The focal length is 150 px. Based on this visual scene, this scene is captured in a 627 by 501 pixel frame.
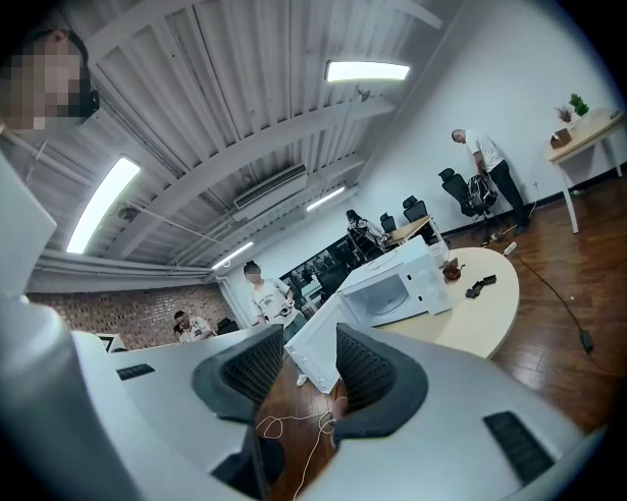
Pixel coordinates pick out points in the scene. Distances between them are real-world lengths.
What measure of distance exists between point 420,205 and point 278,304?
316.5cm

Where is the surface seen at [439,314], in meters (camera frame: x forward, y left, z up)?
(0.485, -0.499, -0.250)

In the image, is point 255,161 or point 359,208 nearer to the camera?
point 255,161

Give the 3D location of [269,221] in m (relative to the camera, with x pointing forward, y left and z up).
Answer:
(4.427, 1.308, 0.871)

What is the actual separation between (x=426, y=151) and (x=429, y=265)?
10.097ft

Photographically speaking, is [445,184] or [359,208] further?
[359,208]

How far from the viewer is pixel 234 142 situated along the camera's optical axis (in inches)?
64.39

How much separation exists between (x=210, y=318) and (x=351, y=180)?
5.721m

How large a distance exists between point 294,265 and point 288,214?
158.3cm

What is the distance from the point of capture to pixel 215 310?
3770mm

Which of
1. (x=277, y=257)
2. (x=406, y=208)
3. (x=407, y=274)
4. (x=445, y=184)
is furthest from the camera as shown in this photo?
(x=277, y=257)

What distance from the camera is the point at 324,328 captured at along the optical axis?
1.904 ft

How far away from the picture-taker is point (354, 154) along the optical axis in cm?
370.1

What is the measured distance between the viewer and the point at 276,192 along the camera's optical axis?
2.807m

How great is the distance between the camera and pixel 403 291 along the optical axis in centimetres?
73.8

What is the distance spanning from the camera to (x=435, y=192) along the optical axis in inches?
99.92

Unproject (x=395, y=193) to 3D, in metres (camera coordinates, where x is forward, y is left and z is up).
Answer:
(3.534, -2.083, 1.435)

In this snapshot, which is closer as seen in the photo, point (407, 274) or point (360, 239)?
point (407, 274)

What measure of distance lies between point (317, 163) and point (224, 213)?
2.332 meters

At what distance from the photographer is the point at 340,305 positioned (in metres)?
0.691

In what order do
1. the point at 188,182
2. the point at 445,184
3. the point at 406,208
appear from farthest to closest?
the point at 406,208 → the point at 445,184 → the point at 188,182

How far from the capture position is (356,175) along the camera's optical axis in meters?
4.259

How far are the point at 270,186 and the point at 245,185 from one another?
504 mm
